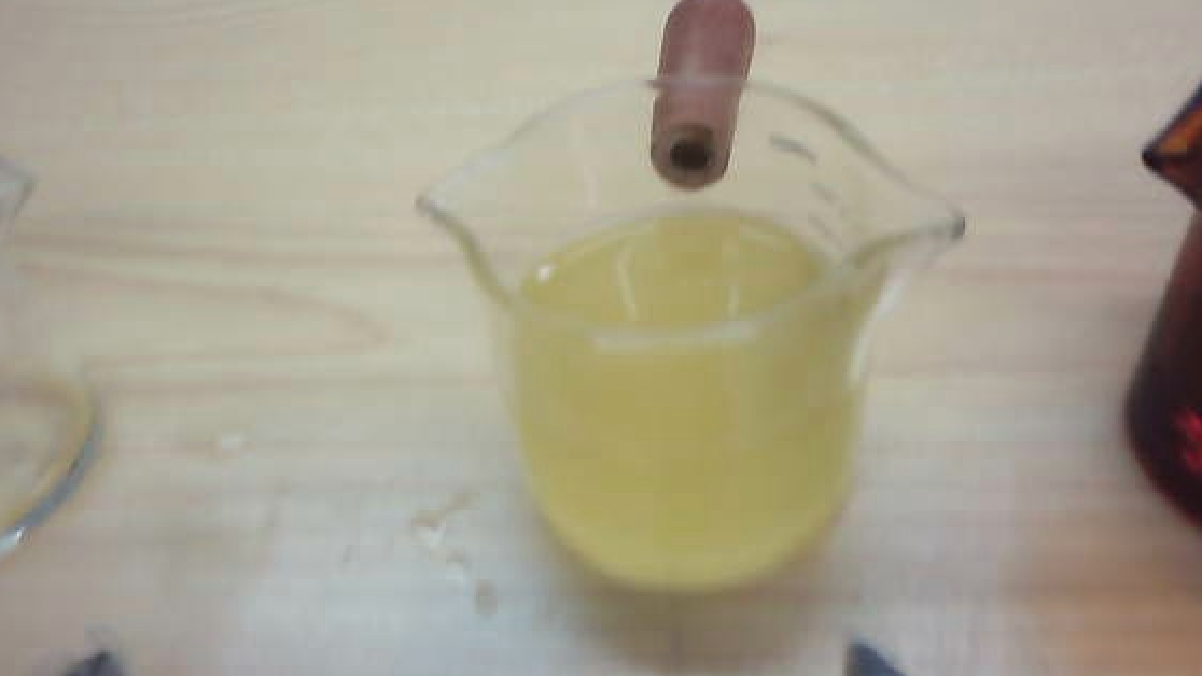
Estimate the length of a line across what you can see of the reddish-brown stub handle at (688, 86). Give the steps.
True span: about 1.4 cm
Opposite edges: (659, 81), (737, 95)
Span in the image = sqrt((737 - 659)^2 + (95 - 81)^2) = 79 px
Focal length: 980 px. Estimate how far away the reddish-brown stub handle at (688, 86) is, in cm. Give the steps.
Distance = focal length * true span / span in the image = 980 * 1.4 / 79 = 17.4 cm
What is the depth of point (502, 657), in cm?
14.7
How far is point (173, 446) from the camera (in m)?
0.19
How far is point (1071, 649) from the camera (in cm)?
13.9
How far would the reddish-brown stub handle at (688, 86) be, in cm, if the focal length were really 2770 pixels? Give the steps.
Distance = focal length * true span / span in the image = 2770 * 1.4 / 79 = 49.1 cm
